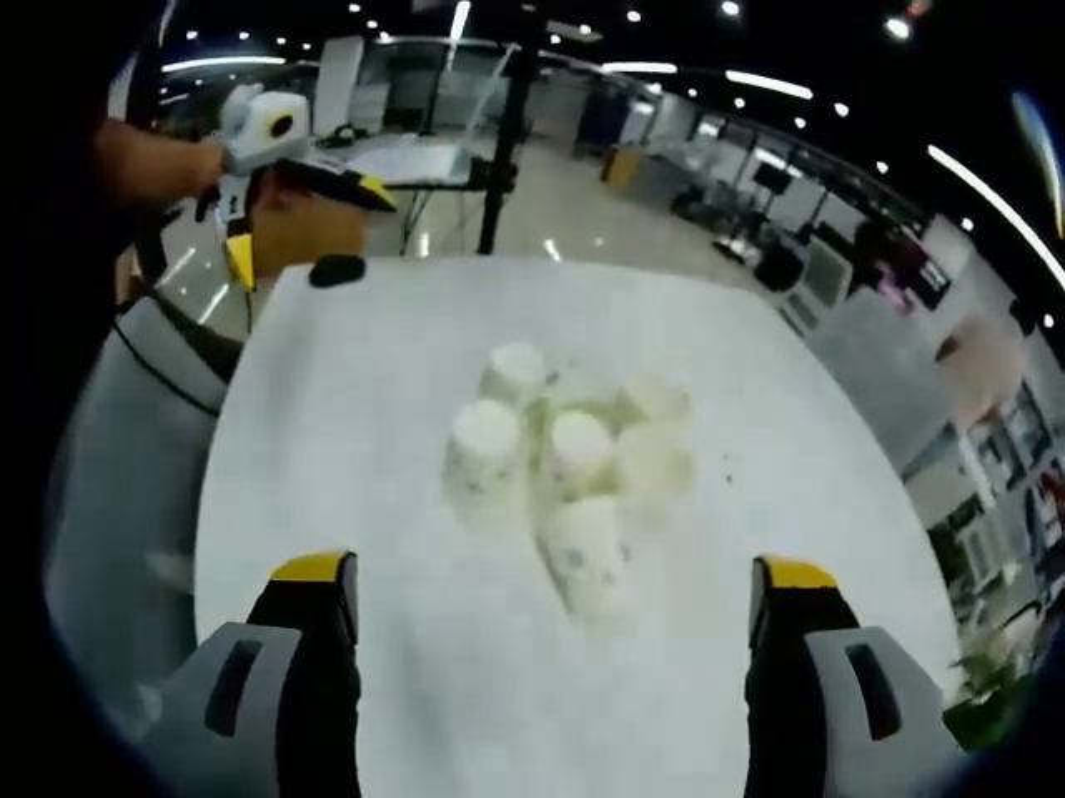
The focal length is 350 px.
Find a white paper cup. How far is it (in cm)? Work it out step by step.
Pixel: (516, 374)
Edge pixels: (488, 364), (545, 385)
Size in the image = √((545 - 488)² + (385 - 364)²) = 61 px
True size ≈ 5.2 cm
Depth = focal length · true size / size in the image = 350 · 5.2 / 61 = 29.8 cm
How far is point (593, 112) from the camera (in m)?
4.20
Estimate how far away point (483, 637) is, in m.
0.22
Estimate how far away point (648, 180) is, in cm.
427.8
